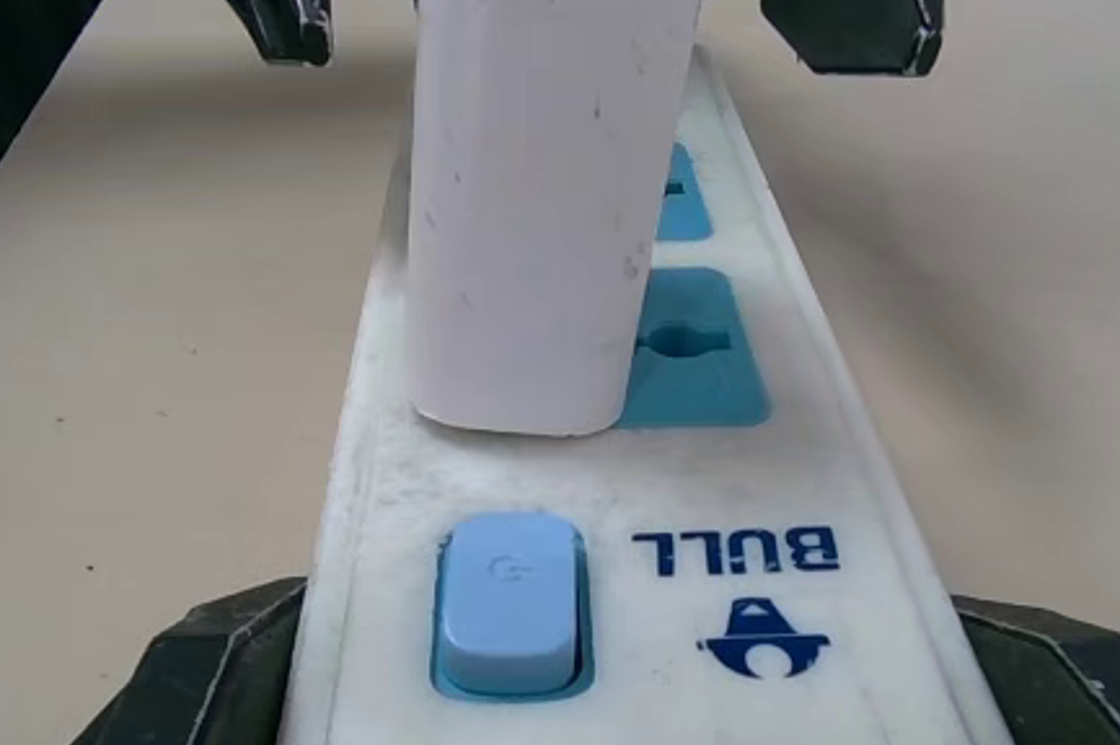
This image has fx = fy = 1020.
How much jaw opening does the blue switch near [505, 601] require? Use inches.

Approximately 0.5 inches

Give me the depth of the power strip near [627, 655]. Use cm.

Approximately 8.1 centimetres

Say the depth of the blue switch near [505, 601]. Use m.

Approximately 0.080 metres

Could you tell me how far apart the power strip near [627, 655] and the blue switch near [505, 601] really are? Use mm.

Approximately 11 millimetres

